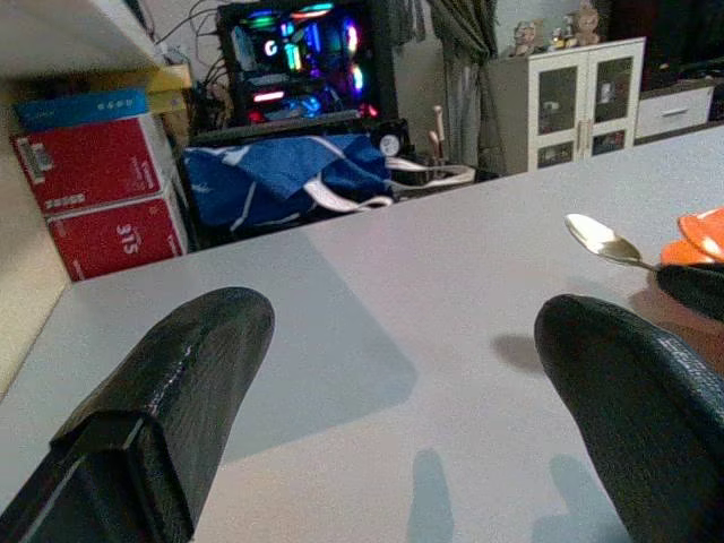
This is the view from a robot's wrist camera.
distance from camera to pixel (190, 192) (metres)? Digits only.
0.769
What distance is pixel (264, 308) from the camera at (metres)? Digits only.
0.101
Which sits in front relative to the camera, the orange bowl seen at (703, 231) or pixel (300, 467)?
pixel (300, 467)
Say the depth of pixel (106, 33). (in metres) Digits only.
0.372
